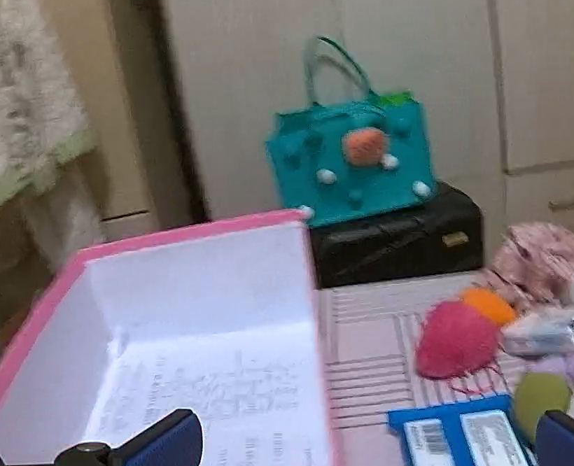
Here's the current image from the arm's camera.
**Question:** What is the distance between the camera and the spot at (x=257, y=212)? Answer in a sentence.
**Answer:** The photo places the spot at (x=257, y=212) at a depth of 116.2cm.

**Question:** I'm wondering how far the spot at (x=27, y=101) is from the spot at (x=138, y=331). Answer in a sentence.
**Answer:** The direct distance between the spot at (x=138, y=331) and the spot at (x=27, y=101) works out to 75.4cm.

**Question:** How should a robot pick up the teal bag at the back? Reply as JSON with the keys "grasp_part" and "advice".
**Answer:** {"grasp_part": "handle", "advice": "Close the gripper around the looped handle on top and lift straight up gently."}

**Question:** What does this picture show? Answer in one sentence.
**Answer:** A gripper's view of a white open container with a pink rim, beside a cluster of colourful items on a striped surface, with a teal bag resting on a black case in front of pale cabinets.

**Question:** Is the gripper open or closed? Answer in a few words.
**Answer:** It is open.

